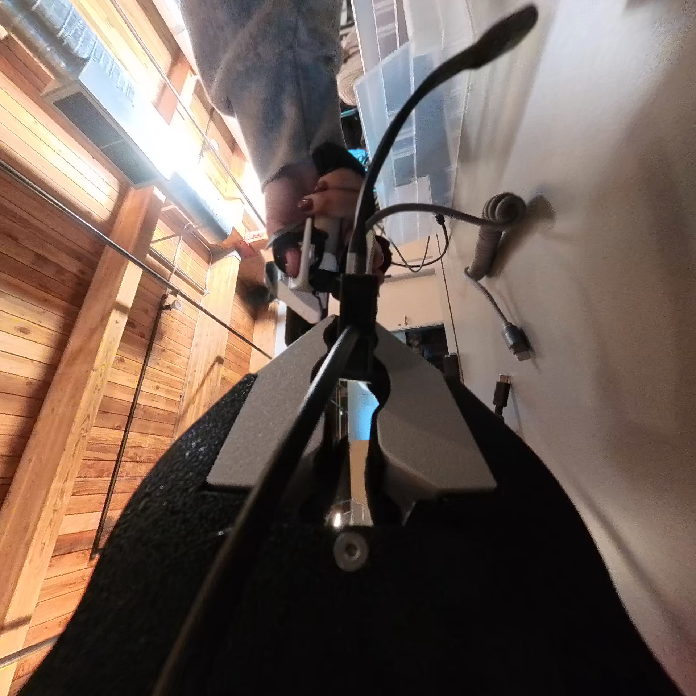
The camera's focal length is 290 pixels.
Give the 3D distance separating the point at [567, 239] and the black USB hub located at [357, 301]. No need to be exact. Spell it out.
eleven centimetres
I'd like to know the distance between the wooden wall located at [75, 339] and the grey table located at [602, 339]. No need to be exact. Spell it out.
three hundred eleven centimetres
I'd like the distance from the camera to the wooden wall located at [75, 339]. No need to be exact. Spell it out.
two hundred twenty-eight centimetres
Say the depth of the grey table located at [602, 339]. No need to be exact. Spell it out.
twelve centimetres
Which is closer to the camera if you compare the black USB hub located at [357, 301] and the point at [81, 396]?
the black USB hub located at [357, 301]
